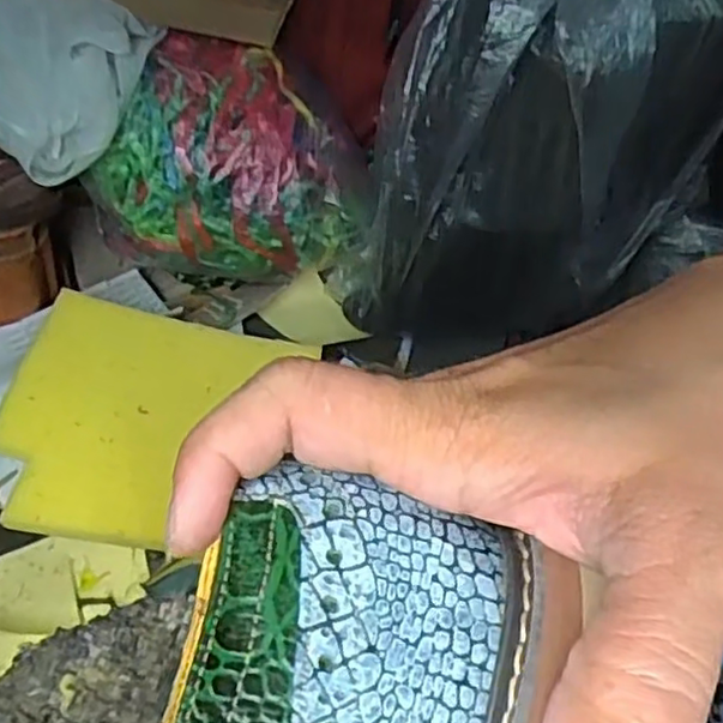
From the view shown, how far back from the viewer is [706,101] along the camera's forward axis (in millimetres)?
733

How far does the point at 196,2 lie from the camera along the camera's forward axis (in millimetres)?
703

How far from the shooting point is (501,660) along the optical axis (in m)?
0.163

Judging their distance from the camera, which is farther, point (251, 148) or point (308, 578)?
point (251, 148)

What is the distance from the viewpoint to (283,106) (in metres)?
0.759

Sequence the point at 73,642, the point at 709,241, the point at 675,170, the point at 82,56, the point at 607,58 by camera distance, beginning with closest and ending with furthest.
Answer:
the point at 73,642, the point at 607,58, the point at 82,56, the point at 675,170, the point at 709,241

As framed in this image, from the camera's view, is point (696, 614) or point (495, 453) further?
point (495, 453)

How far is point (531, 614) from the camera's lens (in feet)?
0.541

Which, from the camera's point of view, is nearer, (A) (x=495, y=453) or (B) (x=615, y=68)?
(A) (x=495, y=453)

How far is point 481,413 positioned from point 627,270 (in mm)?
804

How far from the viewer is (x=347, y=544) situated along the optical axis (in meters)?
0.166

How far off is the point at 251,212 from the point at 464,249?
8.31 inches

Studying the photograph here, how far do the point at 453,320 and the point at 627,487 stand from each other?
681 millimetres

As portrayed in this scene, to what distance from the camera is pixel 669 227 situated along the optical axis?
0.906 metres

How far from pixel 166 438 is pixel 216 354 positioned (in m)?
0.101

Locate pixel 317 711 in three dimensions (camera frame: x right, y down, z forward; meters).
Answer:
(-0.008, 0.066, 0.148)

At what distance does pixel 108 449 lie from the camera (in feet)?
2.277

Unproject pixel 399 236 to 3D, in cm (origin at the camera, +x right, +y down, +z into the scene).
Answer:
(3.7, -11.9, 74.4)

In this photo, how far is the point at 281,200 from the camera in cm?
75.8

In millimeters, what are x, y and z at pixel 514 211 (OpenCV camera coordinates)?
(146, -142, 738)

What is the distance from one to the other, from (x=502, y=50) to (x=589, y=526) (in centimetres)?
55.1

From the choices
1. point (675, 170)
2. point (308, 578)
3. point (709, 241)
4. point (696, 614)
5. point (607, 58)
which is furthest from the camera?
point (709, 241)

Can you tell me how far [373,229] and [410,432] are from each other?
623mm
